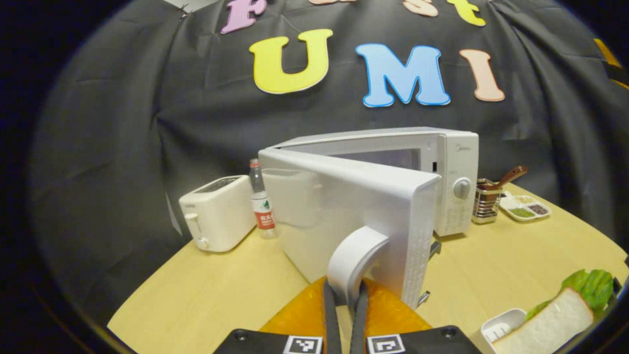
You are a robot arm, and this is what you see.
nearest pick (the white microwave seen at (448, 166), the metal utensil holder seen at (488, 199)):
the white microwave
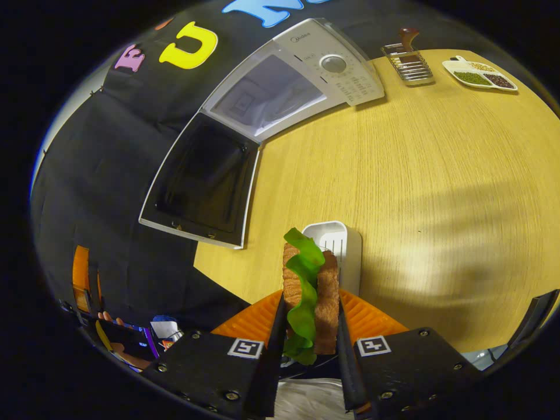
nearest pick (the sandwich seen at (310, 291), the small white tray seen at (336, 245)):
the sandwich
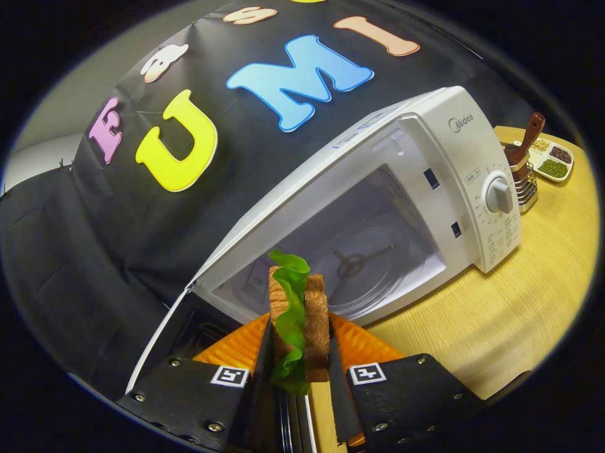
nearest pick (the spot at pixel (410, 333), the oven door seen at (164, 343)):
the oven door seen at (164, 343)
